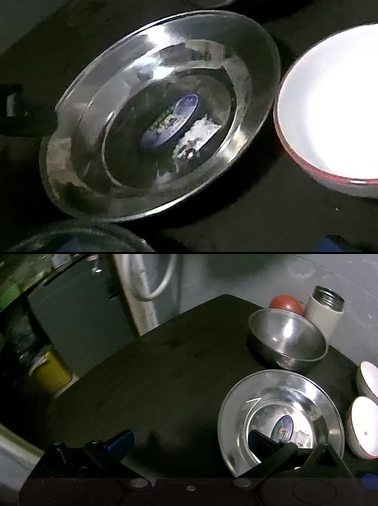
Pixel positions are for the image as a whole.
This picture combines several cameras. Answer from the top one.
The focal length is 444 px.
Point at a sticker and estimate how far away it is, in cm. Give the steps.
Pixel: (169, 122)
Edges: (144, 148), (197, 95)
Size in the image = √((197 − 144)² + (148 − 95)²) = 75 px
True size ≈ 4.5 cm
Depth = focal length × true size ÷ size in the image = 444 × 4.5 ÷ 75 = 26.6 cm
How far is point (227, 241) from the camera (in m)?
0.202
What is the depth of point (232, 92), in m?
0.251
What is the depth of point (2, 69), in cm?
43.4
